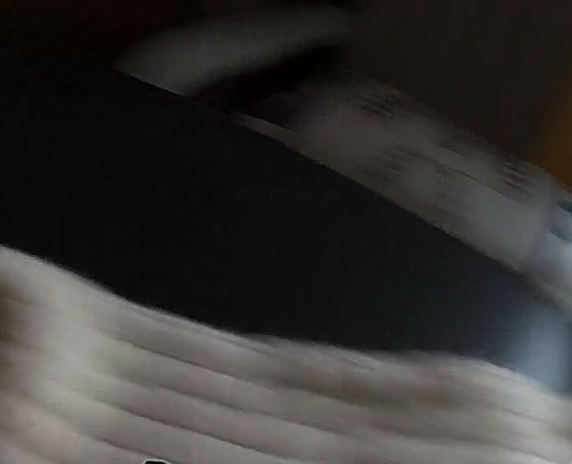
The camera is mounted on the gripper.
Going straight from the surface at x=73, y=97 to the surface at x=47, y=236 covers 171 mm.
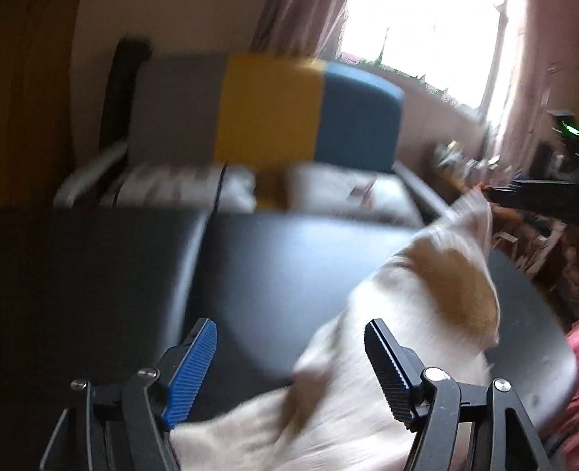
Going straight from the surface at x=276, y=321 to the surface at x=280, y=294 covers 60 mm.
